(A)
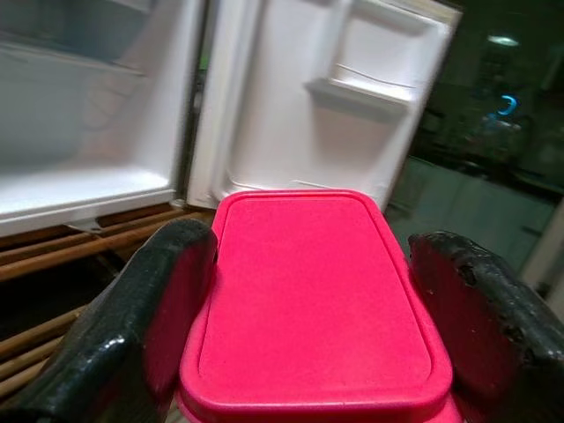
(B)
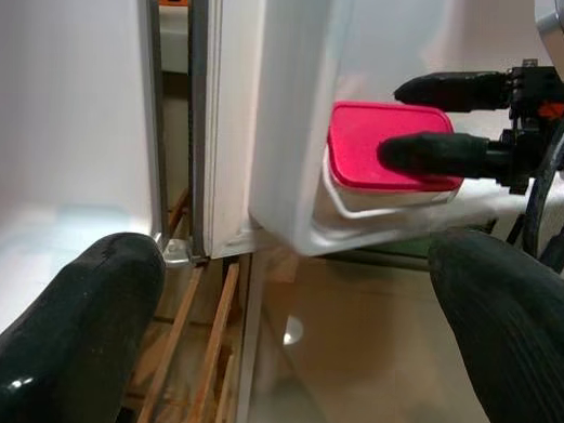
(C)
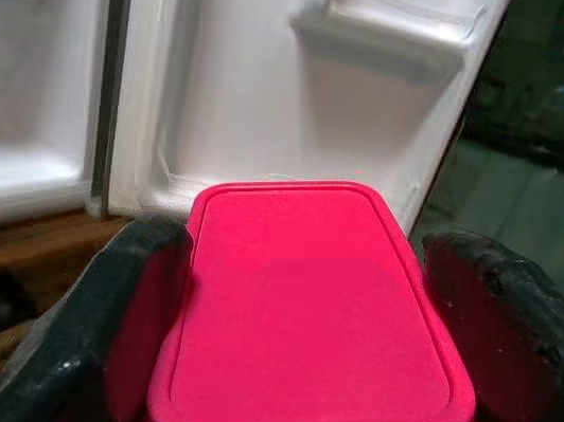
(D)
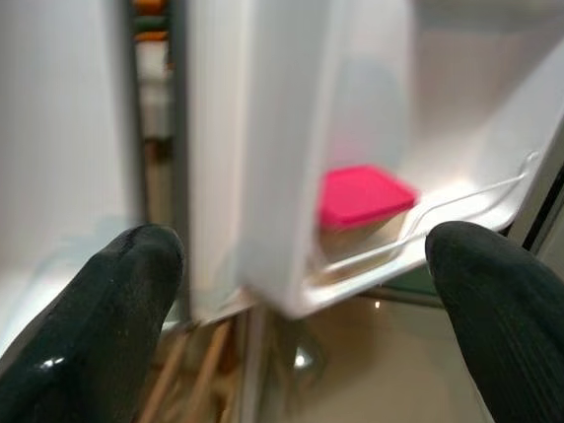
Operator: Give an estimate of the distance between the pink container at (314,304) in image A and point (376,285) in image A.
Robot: 1.8 cm
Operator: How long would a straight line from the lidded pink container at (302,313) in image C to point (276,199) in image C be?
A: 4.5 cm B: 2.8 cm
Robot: A: 4.5 cm
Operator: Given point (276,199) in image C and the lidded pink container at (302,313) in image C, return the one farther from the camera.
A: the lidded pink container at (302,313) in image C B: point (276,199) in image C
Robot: B: point (276,199) in image C
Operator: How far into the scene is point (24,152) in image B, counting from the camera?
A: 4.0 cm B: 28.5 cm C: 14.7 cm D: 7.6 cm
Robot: B: 28.5 cm
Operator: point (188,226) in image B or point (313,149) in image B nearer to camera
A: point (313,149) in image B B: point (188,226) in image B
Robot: A: point (313,149) in image B
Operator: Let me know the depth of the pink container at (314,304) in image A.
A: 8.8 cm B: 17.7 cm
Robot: A: 8.8 cm
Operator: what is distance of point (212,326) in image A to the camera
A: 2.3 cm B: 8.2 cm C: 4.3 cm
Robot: B: 8.2 cm
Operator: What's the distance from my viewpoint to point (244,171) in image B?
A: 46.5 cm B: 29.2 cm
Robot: B: 29.2 cm
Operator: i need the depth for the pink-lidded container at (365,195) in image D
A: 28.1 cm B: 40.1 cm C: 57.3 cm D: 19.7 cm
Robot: A: 28.1 cm
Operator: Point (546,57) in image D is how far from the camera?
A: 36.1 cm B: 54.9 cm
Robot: A: 36.1 cm
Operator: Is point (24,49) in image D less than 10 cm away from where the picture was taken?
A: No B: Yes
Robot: A: No
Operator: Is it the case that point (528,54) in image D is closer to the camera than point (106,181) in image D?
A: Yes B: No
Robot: B: No
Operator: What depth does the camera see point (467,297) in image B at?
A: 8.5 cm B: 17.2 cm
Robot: A: 8.5 cm
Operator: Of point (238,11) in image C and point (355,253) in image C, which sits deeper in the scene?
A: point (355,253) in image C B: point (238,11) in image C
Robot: B: point (238,11) in image C
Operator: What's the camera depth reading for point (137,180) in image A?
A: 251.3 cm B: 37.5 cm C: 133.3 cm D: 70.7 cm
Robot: D: 70.7 cm
